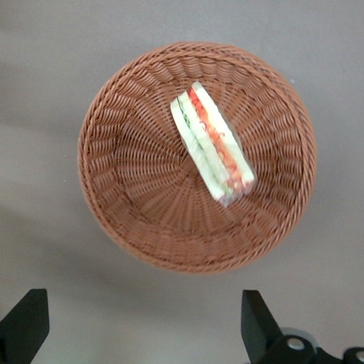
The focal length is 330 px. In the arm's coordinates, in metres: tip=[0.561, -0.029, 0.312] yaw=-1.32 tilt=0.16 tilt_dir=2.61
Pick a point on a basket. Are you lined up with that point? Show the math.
Basket: pixel (127, 175)
Spot straight below the gripper: (186, 166)
Offset right in the image ≈ -0.082 m
Offset up in the image ≈ -0.015 m
Image right, in the arm's axes = (cos(yaw), sin(yaw)) = (cos(-1.32), sin(-1.32)) = (0.248, -0.969)
Image up, in the arm's axes = (-sin(yaw), cos(yaw)) = (0.969, 0.248)
Move = offset right × image right + offset up × image up = -0.082 × (0.248, -0.969) + (-0.015) × (0.969, 0.248) = (-0.035, 0.076) m
Goal = tip + move = (0.561, -0.029) + (-0.035, 0.076) = (0.526, 0.047) m
Distance to move = √((-0.035)² + 0.076²) = 0.084 m
Lined up (within 0.02 m)? 0.084 ≥ 0.02, so no
